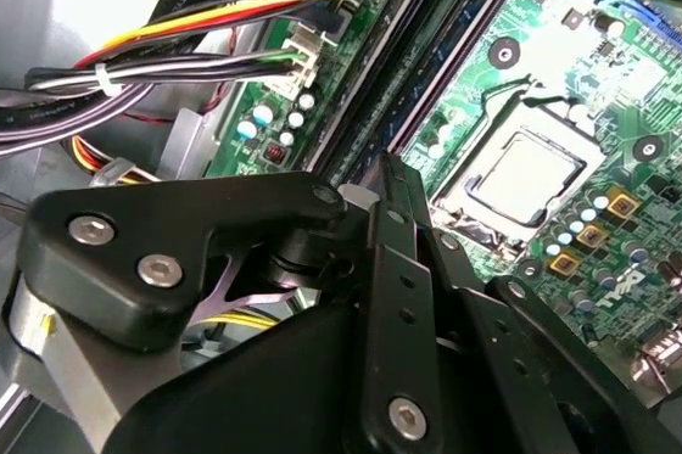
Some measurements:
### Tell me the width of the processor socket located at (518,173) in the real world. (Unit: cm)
6.6

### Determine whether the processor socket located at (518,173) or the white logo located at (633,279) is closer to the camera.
processor socket

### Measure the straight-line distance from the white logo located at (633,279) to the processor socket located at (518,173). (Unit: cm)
9.1

